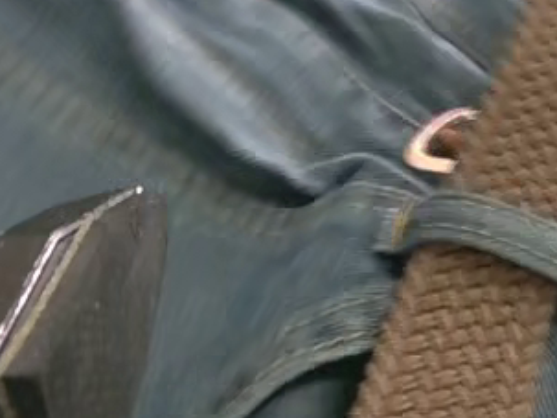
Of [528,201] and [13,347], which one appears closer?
[13,347]

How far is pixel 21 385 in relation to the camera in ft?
0.20

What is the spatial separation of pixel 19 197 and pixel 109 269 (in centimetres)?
9.7

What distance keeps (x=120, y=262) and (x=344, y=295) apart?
0.08 metres

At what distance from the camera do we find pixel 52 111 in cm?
18.0

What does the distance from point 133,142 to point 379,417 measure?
0.09 meters

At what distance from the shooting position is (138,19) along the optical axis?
0.648 feet

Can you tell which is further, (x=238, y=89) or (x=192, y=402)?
(x=238, y=89)

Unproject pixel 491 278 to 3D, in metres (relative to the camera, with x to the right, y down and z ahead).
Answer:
(0.044, 0.014, 0.146)

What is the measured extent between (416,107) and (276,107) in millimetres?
47

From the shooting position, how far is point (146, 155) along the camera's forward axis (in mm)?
184

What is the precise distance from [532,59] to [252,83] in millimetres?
76

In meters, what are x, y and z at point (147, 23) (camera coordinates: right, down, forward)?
(-0.035, -0.050, 0.198)

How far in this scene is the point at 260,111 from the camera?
7.89 inches

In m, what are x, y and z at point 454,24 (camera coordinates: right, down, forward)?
(0.064, -0.067, 0.257)

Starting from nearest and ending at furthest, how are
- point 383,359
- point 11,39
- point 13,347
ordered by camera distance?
1. point 13,347
2. point 383,359
3. point 11,39

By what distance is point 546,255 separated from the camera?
0.473ft

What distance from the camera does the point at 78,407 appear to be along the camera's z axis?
0.07 m

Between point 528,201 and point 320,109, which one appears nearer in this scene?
point 528,201

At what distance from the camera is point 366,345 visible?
0.486 feet

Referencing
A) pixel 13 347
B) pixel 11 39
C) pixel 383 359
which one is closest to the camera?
pixel 13 347

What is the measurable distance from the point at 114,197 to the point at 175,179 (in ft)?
0.32

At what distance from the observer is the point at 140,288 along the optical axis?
0.09 m
